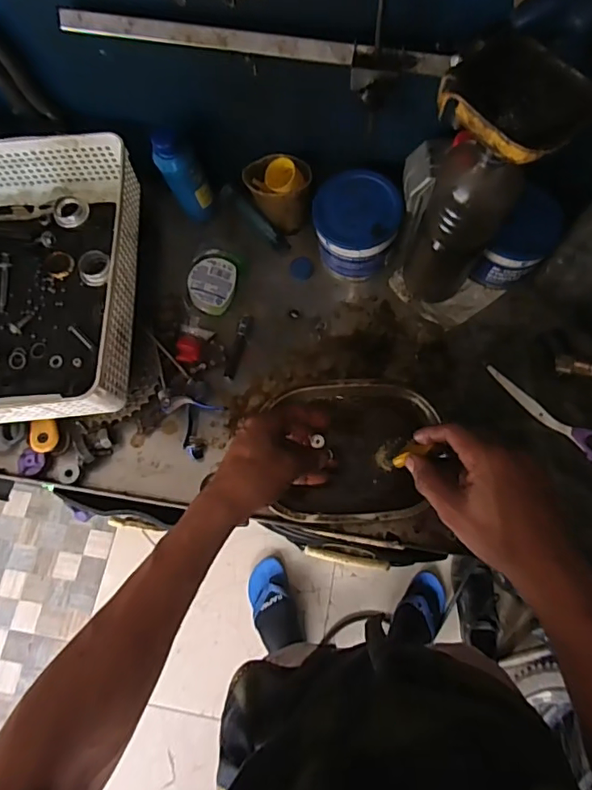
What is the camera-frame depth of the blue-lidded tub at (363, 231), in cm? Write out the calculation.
Opposite edges: (357, 169), (357, 280)
Actual size across the view: about 13.9 cm
Size in the image = 280 - 169 = 111 px
Focal length: about 500 px
Depth = focal length * actual size / size in the image = 500 * 13.9 / 111 = 62.6 cm
